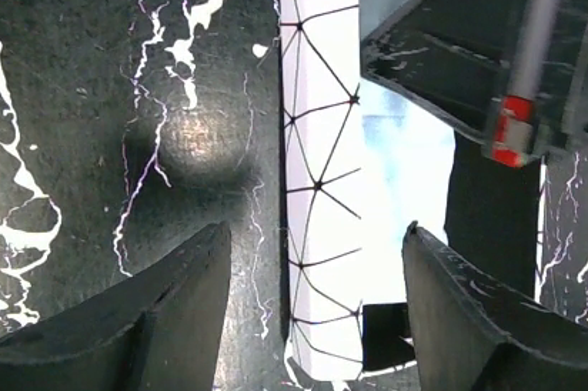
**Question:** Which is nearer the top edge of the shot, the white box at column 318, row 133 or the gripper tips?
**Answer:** The white box at column 318, row 133.

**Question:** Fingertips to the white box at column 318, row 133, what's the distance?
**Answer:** Approx. 6.9 centimetres.

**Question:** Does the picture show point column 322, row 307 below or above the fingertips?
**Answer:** Below.

